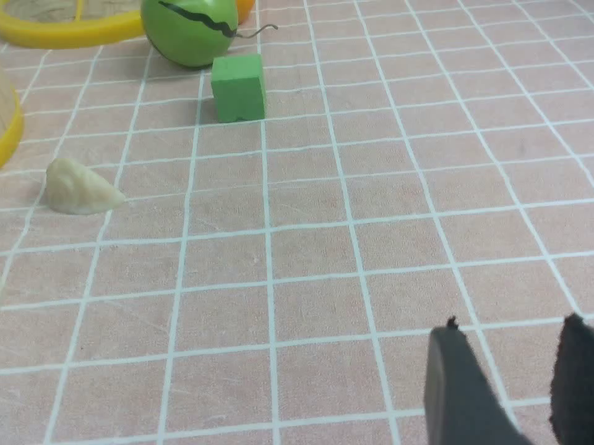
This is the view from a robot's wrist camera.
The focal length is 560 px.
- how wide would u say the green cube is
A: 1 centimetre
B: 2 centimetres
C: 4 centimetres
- C: 4 centimetres
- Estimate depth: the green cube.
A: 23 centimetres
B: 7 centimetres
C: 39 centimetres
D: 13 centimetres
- C: 39 centimetres
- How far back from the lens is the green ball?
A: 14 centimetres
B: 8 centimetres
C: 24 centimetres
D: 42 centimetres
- D: 42 centimetres
